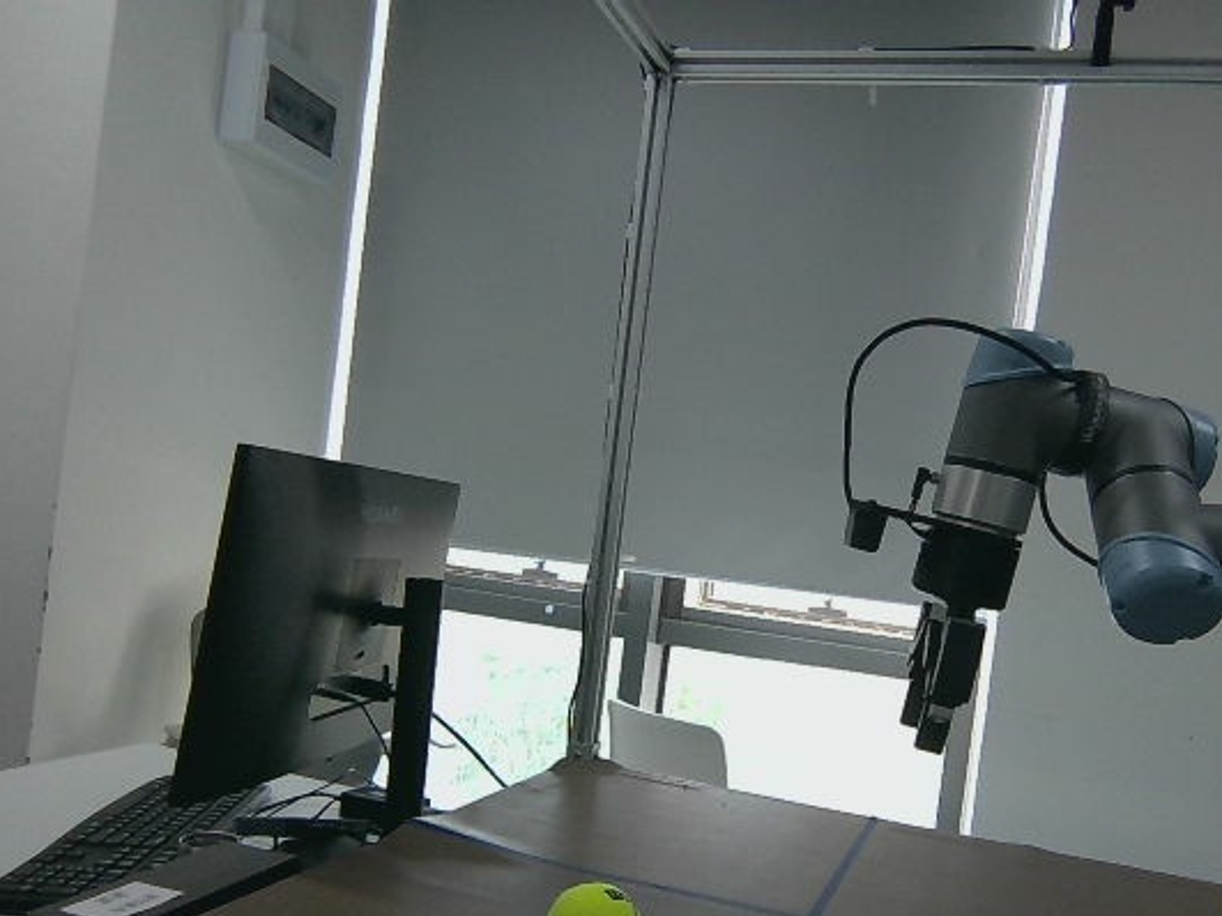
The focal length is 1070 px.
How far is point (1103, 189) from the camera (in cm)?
244.7
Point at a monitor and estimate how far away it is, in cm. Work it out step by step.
Pixel: (307, 668)
Edge pixels: (297, 773), (353, 462)
Size in the image = sqrt((353 - 297)**2 + (773 - 462)**2) = 316 px
Actual size ~ 32.0 cm
Depth = focal length * actual size / size in the image = 1070 * 32.0 / 316 = 108.4 cm
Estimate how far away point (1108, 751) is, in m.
2.468
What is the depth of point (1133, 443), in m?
0.776
